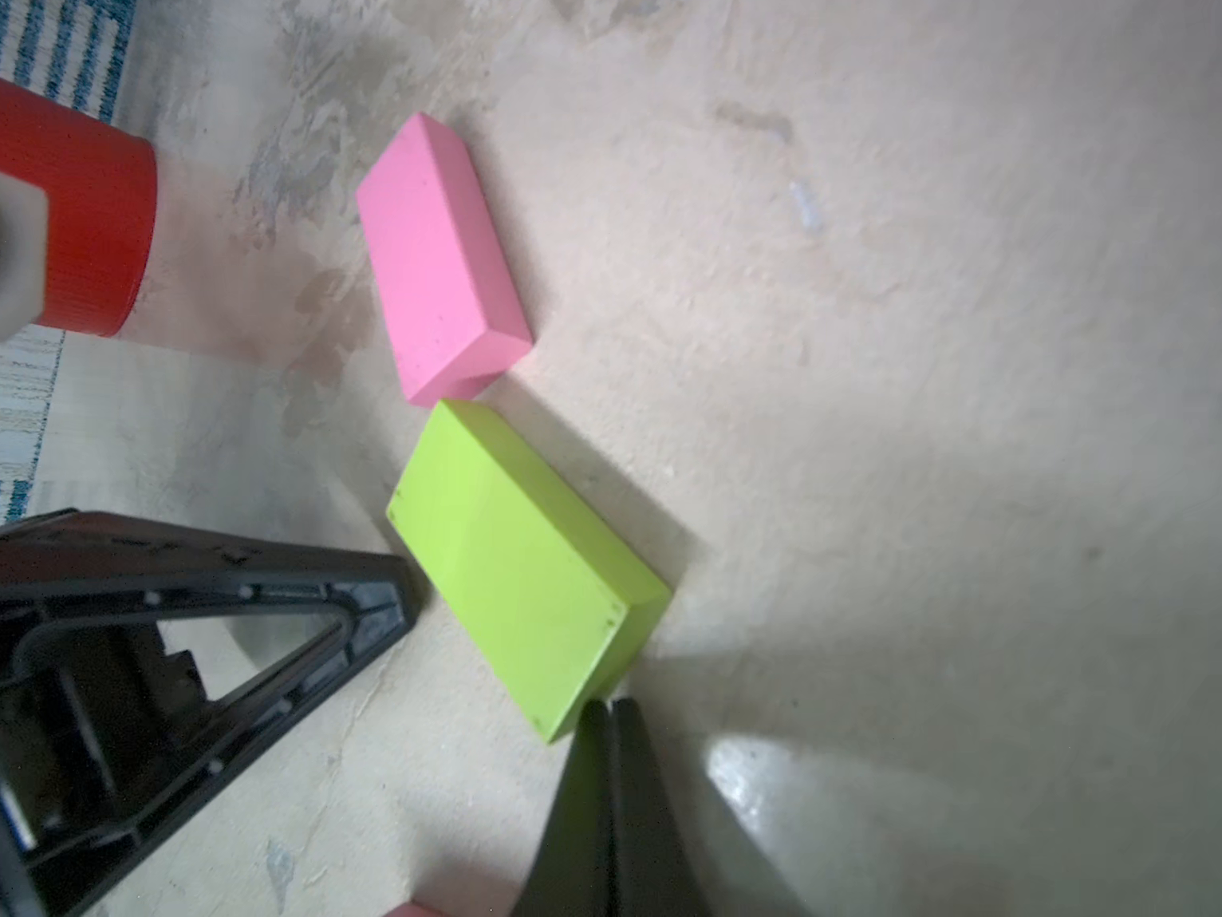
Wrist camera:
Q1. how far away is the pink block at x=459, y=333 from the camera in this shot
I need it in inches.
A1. about 4 in

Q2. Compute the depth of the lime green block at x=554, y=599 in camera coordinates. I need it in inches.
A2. about 4 in

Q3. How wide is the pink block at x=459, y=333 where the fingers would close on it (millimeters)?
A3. about 31 mm

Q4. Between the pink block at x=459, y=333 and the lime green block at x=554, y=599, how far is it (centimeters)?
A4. about 5 cm

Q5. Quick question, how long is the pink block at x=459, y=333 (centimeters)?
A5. about 6 cm

